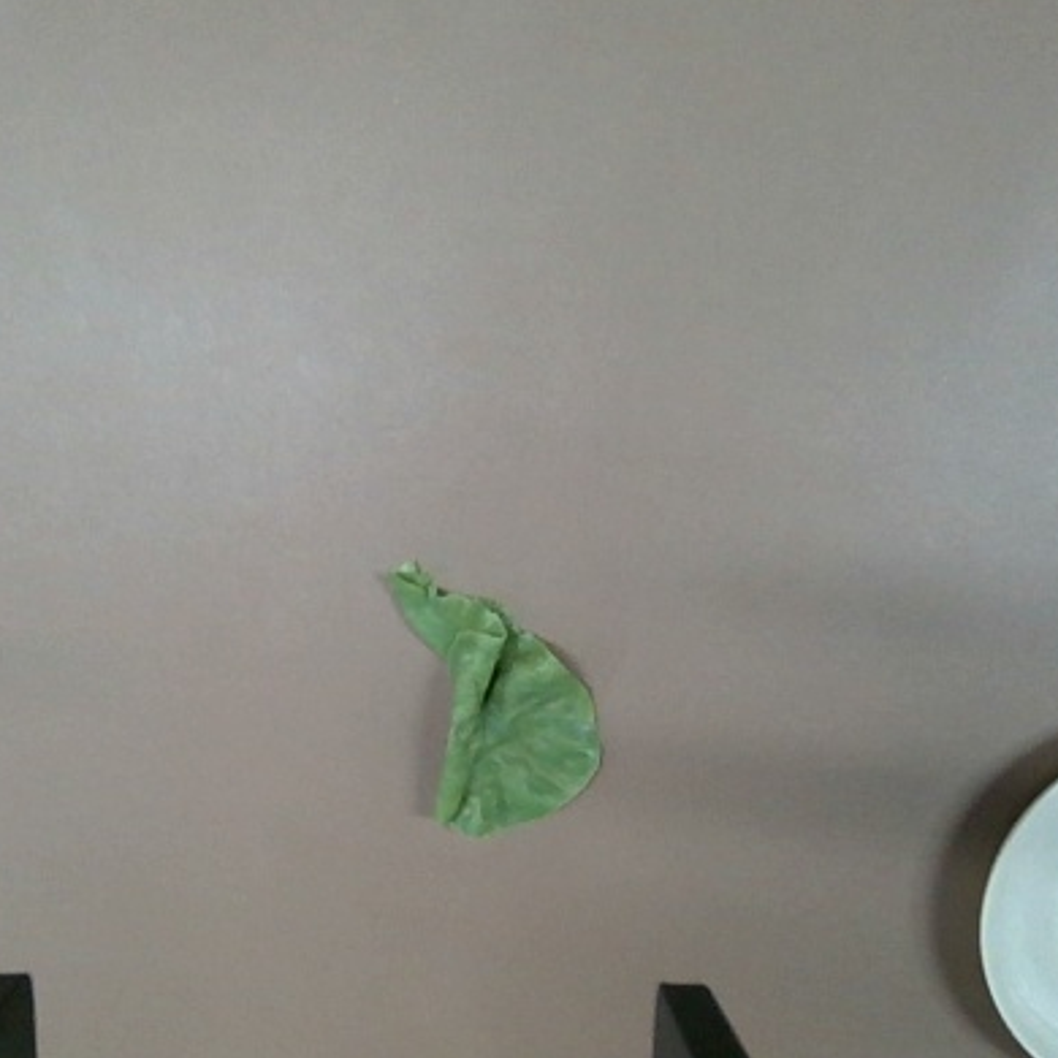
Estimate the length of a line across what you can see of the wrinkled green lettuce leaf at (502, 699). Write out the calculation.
Actual size: about 11.9 cm
Opposite edges: (482, 597), (527, 821)
Size in pixels = sqrt((527 - 482)^2 + (821 - 597)^2) = 228 px
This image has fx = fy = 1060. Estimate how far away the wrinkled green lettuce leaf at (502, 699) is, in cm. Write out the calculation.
Distance = focal length * actual size / size in pixels = 1060 * 11.9 / 228 = 55.3 cm
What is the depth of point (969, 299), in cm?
48.5
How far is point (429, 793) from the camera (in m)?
0.554
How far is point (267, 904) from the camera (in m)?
0.574
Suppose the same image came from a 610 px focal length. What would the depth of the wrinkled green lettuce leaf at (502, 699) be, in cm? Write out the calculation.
Distance = focal length * actual size / size in pixels = 610 * 11.9 / 228 = 31.8 cm
